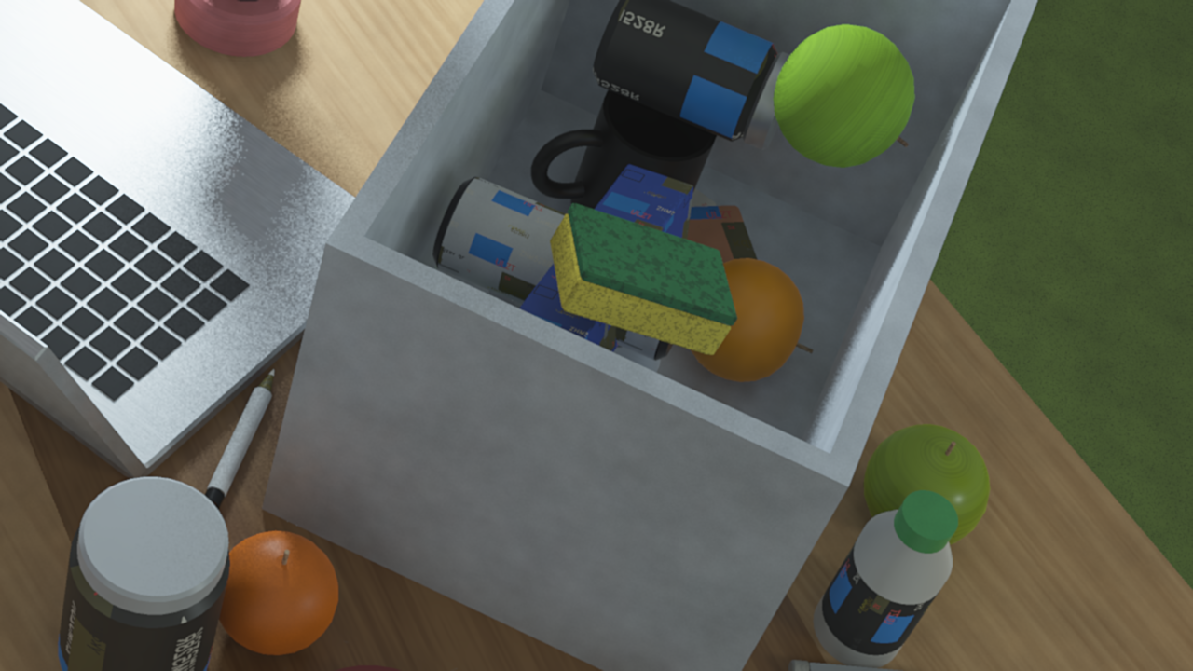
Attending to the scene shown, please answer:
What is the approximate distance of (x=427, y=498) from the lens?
1162 millimetres

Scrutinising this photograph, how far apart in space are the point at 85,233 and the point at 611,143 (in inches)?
11.83

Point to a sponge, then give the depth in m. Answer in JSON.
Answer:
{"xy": [642, 280], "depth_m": 1.137}

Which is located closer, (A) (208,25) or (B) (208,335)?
(B) (208,335)

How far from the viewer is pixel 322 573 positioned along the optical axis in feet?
3.76

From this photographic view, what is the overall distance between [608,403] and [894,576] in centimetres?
21.6

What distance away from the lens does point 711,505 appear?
1086mm

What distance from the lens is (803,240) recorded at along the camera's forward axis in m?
1.43

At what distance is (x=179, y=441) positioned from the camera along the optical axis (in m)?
1.22

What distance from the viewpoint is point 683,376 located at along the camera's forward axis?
4.406ft

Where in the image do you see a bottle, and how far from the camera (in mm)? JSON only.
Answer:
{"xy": [887, 581], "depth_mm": 1192}

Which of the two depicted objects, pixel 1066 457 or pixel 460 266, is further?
pixel 1066 457

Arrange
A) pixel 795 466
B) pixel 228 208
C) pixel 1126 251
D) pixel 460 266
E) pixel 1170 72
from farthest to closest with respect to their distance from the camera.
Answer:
1. pixel 1170 72
2. pixel 1126 251
3. pixel 228 208
4. pixel 460 266
5. pixel 795 466

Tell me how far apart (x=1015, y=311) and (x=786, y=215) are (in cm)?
93.4

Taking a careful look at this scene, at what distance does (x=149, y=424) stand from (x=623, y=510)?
0.27 metres

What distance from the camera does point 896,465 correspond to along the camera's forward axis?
1.27 m

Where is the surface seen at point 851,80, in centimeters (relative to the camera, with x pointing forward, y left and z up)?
(123.9, -13.6, 13.6)

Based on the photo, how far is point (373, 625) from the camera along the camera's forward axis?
119.5cm

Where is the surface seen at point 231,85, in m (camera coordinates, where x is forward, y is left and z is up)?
(1.401, 0.219, 0.150)
